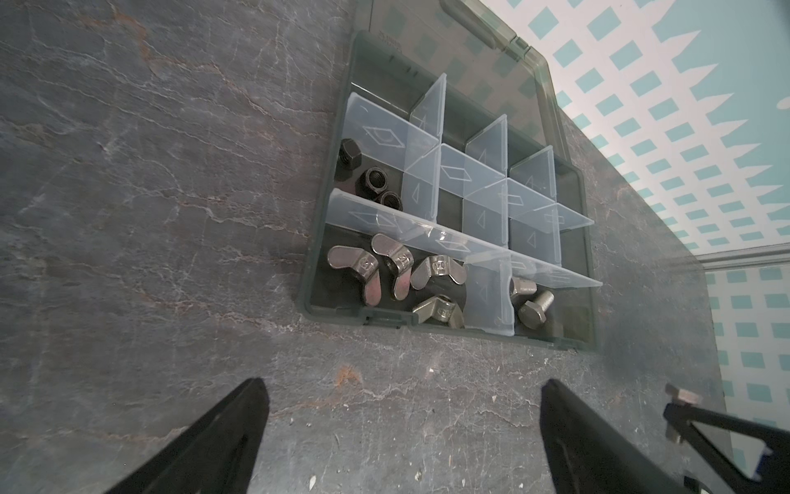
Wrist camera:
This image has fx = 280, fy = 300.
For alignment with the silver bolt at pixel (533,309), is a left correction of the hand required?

no

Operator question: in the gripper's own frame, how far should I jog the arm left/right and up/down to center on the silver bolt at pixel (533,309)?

right by 13.7 cm; down by 9.8 cm

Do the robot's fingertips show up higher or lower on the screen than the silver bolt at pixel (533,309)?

lower

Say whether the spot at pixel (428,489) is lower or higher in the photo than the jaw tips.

lower

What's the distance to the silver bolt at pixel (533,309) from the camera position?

27.9 cm

